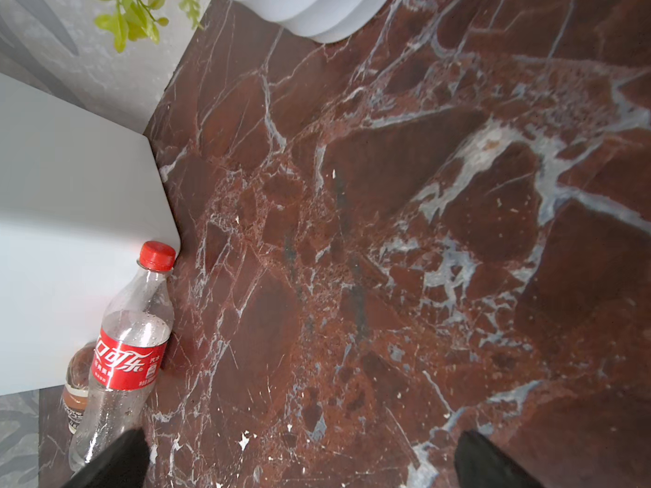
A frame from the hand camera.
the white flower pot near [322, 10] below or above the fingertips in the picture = above
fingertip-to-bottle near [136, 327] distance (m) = 0.244
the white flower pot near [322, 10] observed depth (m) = 0.179
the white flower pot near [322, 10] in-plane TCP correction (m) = right by 0.018; up by 0.128
